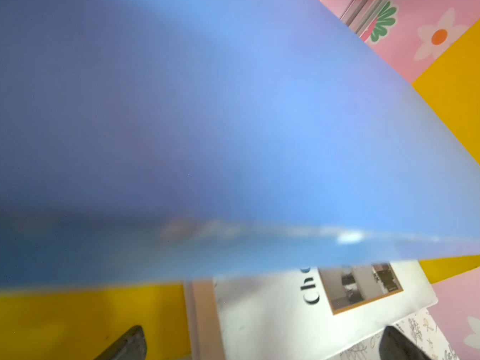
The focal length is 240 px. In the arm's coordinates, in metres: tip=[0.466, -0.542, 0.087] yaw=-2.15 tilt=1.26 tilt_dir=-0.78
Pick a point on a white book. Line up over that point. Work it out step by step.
White book: pixel (268, 325)
Going straight down, the gripper lands at: (235, 353)
Gap right in the image: about 0.018 m
Gap up in the image: about 0.014 m
Image right, in the arm's axes = (cos(yaw), sin(yaw)) = (cos(-2.15), sin(-2.15)) = (-0.547, -0.837)
Image up, in the arm's axes = (-sin(yaw), cos(yaw)) = (0.837, -0.547)
Move = gap right * image right + gap up * image up = 0.018 * (-0.547, -0.837) + 0.014 * (0.837, -0.547) = (0.002, -0.023) m
New position = tip + move = (0.466, -0.542) + (0.002, -0.023) = (0.468, -0.565) m
Length of the move = sqrt(0.002^2 + (-0.023)^2) = 0.023 m
Already lined up (within 0.02 m)? 0.023 >= 0.02, so no
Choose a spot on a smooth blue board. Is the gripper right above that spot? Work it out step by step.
Smooth blue board: pixel (235, 125)
Going straight down, the gripper lands at: (235, 353)
Gap right in the image: about -0.046 m
Gap up in the image: about 0.016 m
Image right, in the arm's axes = (cos(yaw), sin(yaw)) = (cos(-2.15), sin(-2.15)) = (-0.547, -0.837)
Image up, in the arm's axes = (-sin(yaw), cos(yaw)) = (0.837, -0.547)
Move = gap right * image right + gap up * image up = -0.046 * (-0.547, -0.837) + 0.016 * (0.837, -0.547) = (0.039, 0.030) m
New position = tip + move = (0.466, -0.542) + (0.039, 0.030) = (0.505, -0.512) m
Length of the move = sqrt(0.039^2 + 0.030^2) = 0.049 m
Lined up (within 0.02 m)? 0.049 >= 0.02, so no
